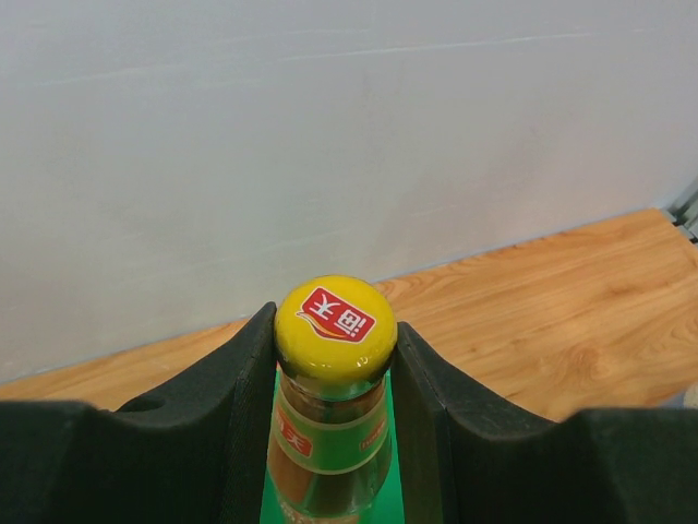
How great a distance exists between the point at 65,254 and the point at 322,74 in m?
0.186

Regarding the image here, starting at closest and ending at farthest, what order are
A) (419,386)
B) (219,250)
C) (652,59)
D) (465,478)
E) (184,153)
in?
1. (465,478)
2. (419,386)
3. (184,153)
4. (219,250)
5. (652,59)

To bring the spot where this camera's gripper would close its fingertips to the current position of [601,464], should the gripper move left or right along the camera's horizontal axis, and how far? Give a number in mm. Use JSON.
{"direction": "right", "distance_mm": 20}

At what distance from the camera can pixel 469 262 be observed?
19.24 inches

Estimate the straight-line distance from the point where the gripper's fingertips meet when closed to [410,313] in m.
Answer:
0.298

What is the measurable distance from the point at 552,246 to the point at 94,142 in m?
0.457

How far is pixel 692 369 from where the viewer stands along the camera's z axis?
17.47 inches

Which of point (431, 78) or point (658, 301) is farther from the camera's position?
point (658, 301)

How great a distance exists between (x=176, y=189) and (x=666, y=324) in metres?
0.480

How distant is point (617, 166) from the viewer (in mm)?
479

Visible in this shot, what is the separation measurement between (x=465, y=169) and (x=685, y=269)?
333mm

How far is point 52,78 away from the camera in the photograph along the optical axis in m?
0.205

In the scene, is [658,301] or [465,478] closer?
[465,478]

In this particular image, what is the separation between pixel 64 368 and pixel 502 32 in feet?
1.289

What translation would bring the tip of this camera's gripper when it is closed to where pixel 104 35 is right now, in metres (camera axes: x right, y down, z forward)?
(-0.104, -0.118, 0.052)

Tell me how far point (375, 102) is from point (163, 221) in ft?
0.497

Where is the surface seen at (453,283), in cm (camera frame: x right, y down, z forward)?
(10.3, 2.1, 46.9)

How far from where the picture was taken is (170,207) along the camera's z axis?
28.8 centimetres

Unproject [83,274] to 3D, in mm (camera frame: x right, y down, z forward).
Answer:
(-170, 8, 299)

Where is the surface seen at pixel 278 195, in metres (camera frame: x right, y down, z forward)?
(-0.047, -0.044, 0.318)

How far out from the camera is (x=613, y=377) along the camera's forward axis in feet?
1.401

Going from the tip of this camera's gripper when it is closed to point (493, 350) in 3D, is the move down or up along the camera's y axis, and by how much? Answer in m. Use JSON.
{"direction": "down", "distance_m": 0.061}

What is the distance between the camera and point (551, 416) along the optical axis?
39.5cm

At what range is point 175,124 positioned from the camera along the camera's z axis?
247 millimetres

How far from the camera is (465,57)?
29.2 cm

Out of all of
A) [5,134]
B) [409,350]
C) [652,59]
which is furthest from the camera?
[652,59]

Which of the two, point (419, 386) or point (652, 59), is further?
point (652, 59)
